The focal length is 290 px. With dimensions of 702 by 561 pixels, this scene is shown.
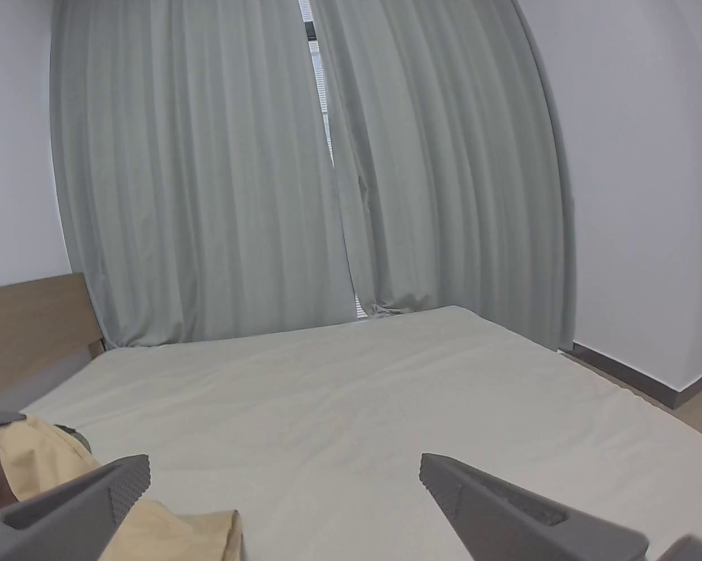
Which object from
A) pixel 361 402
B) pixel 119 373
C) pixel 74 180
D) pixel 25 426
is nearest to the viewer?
pixel 25 426

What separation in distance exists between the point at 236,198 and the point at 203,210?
0.562ft

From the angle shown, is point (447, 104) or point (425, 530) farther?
point (447, 104)

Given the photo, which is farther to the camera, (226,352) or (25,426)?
(226,352)

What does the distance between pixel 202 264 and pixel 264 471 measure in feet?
3.717

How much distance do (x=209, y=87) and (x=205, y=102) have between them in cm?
8.7

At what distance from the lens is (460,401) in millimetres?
667

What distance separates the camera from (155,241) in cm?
127.3

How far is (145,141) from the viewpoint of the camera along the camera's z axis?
119.7 cm

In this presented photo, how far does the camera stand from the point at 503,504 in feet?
0.190

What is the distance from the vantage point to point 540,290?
1566mm

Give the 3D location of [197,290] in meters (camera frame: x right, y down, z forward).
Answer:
(-0.786, 0.042, 1.370)

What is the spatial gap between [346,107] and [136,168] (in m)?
1.093

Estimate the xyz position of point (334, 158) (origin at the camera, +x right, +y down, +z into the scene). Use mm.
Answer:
(-64, -589, 1377)

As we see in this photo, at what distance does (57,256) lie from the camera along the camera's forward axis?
3.490 feet

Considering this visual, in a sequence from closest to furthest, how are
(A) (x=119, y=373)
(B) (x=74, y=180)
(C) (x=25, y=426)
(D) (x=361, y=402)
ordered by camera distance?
(C) (x=25, y=426), (D) (x=361, y=402), (A) (x=119, y=373), (B) (x=74, y=180)

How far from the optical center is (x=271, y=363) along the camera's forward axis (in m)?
1.005

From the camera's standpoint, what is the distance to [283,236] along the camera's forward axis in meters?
1.370

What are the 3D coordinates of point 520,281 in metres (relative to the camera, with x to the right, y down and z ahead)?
(0.931, -0.009, 1.546)

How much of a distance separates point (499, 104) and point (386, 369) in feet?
4.899

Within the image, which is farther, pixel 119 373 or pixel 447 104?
pixel 447 104

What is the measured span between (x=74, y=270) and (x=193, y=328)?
779mm

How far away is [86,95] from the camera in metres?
1.046
